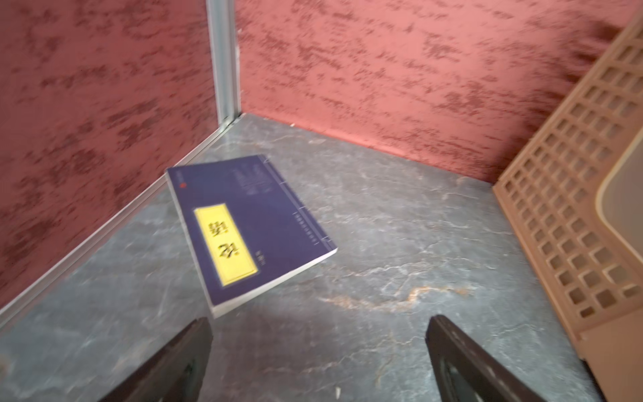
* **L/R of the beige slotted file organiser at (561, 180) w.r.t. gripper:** Right
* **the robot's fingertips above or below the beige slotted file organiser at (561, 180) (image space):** Below
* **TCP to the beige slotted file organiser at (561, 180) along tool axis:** 8 in
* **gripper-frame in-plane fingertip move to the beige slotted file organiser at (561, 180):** Right by 12 in; down by 1 in
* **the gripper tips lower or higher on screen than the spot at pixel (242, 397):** Higher
